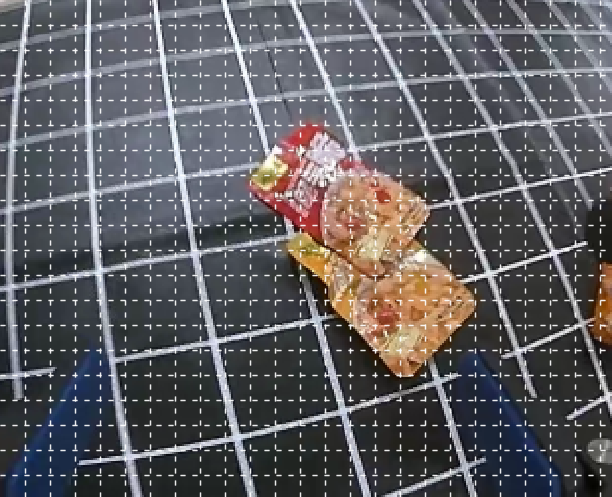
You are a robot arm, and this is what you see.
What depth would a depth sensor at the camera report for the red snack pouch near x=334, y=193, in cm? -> 26.8 centimetres
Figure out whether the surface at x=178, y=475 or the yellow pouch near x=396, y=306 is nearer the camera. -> the surface at x=178, y=475
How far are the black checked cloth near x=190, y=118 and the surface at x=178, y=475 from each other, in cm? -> 19.9 centimetres
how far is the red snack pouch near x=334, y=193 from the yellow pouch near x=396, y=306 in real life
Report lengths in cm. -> 6.9 centimetres
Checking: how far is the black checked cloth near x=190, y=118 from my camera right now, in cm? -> 28.8 centimetres
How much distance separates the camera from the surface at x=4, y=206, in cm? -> 24.8 centimetres
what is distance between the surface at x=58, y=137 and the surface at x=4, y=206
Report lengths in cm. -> 5.4 centimetres
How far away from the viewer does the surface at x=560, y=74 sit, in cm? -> 35.6 centimetres
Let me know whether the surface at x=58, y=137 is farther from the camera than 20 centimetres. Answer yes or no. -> yes
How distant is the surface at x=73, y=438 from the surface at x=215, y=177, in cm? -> 20.2 centimetres
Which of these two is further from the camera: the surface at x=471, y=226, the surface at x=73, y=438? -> the surface at x=471, y=226
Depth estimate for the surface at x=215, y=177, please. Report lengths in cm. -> 27.4 centimetres
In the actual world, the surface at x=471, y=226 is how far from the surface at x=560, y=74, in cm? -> 18.5 centimetres
